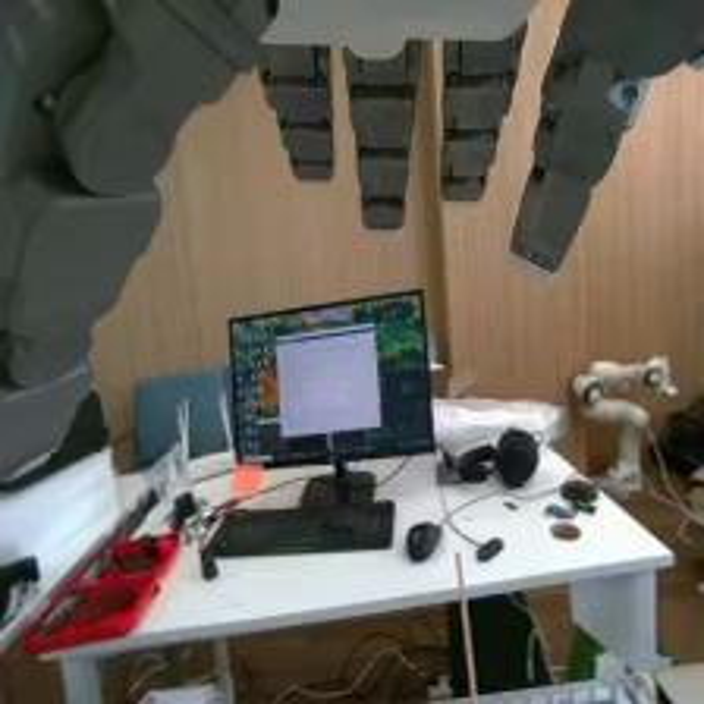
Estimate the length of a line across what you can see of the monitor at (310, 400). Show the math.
Real span: about 53.3 cm
Opposite edges: (235, 406), (429, 391)
Span in pixels = sqrt((429 - 235)^2 + (406 - 391)^2) = 195 px
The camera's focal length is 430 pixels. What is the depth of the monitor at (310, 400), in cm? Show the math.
Depth = focal length * real span / span in pixels = 430 * 53.3 / 195 = 117.5 cm
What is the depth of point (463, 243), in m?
2.63
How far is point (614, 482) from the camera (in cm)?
255.3
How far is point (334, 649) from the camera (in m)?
1.81
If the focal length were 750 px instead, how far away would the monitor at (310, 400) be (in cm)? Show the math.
Depth = focal length * real span / span in pixels = 750 * 53.3 / 195 = 205.0 cm
